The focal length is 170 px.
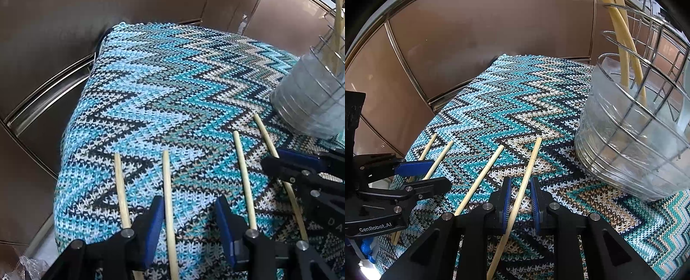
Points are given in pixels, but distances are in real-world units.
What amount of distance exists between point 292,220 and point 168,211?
11.7 cm

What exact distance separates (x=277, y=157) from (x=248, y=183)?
0.04 metres

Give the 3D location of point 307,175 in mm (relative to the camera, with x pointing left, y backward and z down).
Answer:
(-102, -99, 25)

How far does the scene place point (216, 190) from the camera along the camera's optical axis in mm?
129

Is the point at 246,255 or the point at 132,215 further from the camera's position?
the point at 132,215

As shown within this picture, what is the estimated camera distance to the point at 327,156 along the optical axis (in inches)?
4.44

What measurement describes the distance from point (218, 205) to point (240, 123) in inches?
3.86

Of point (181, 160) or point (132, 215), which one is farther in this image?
point (181, 160)

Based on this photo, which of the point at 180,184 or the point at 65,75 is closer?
the point at 180,184

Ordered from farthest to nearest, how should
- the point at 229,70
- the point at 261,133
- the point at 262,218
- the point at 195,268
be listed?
the point at 229,70, the point at 261,133, the point at 262,218, the point at 195,268

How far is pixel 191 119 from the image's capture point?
0.537ft

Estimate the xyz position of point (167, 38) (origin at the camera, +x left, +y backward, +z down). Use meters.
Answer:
(0.012, -0.247, -0.167)

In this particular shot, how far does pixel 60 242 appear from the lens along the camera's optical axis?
9.1 centimetres

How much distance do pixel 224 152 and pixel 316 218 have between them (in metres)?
0.10

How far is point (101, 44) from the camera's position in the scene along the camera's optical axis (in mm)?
243

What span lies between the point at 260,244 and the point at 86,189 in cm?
11.8

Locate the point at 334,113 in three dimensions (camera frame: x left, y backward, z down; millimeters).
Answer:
(-187, -134, -37)

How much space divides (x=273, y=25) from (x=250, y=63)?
0.85 metres

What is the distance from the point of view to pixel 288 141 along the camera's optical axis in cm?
16.9

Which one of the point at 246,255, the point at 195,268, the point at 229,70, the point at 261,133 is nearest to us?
the point at 246,255

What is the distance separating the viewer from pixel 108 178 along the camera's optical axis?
0.401ft

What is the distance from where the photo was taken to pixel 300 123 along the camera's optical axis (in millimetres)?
165

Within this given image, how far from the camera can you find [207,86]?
7.59 inches
